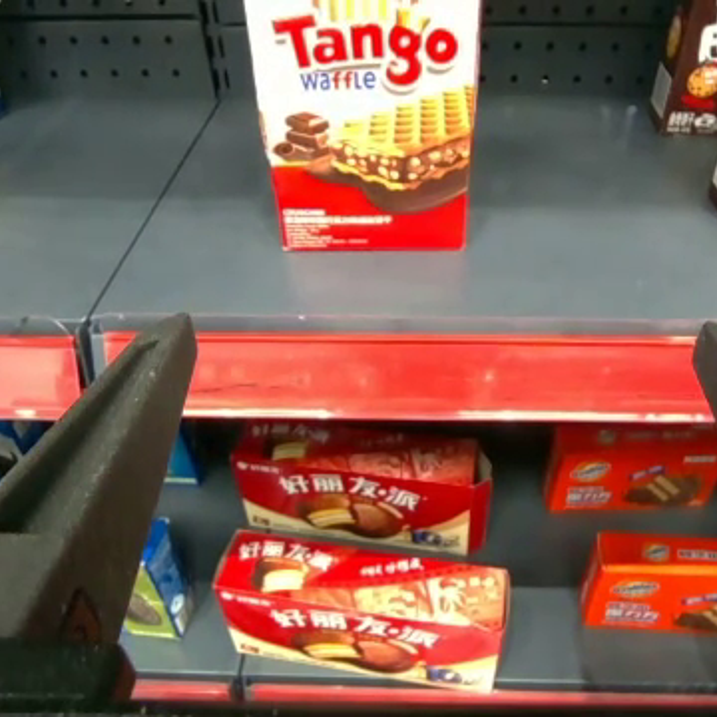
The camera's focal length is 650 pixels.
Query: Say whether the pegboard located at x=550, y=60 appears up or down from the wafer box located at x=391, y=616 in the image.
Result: Up
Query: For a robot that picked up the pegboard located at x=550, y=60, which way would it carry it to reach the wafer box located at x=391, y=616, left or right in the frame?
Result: Left
